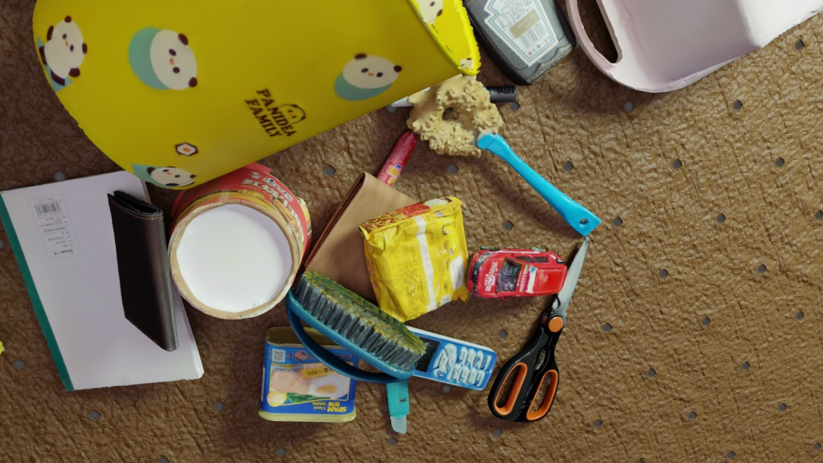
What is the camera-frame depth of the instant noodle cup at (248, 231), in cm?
63.3
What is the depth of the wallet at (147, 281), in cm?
59.4
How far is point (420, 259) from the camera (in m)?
0.663
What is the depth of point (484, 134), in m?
0.664
